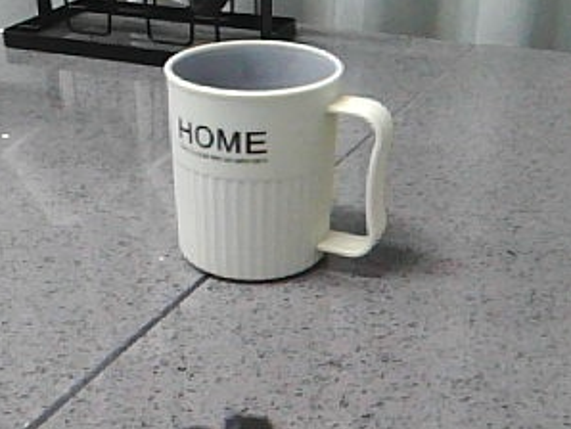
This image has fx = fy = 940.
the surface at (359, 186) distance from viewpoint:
55 centimeters
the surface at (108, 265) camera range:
46 centimeters
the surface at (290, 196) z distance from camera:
43 centimeters
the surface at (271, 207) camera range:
43 centimeters
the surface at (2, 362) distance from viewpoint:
39 centimeters
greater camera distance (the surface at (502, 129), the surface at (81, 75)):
The surface at (81, 75)
